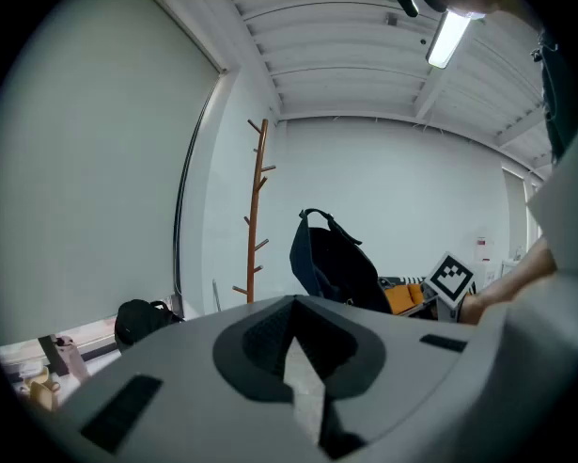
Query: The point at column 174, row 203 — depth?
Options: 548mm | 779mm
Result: 779mm
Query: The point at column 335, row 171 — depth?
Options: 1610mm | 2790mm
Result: 1610mm
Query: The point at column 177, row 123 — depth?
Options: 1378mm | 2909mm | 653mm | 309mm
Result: 653mm
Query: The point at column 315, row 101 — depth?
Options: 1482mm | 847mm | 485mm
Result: 1482mm
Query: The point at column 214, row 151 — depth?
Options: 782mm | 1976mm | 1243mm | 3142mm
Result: 782mm
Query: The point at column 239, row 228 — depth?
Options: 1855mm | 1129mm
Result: 1129mm
